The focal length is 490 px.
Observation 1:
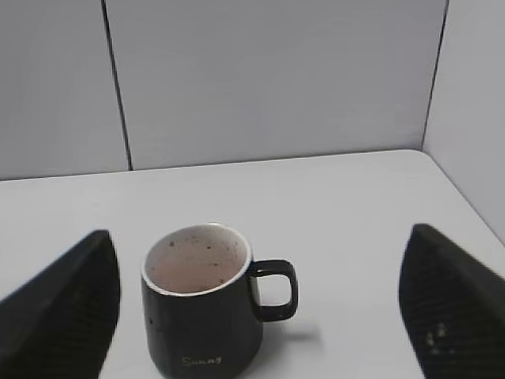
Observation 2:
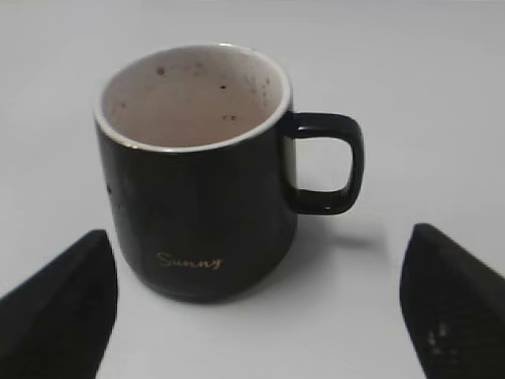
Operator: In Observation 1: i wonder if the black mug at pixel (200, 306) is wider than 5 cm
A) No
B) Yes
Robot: B
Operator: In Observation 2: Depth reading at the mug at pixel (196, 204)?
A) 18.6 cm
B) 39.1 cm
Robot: A
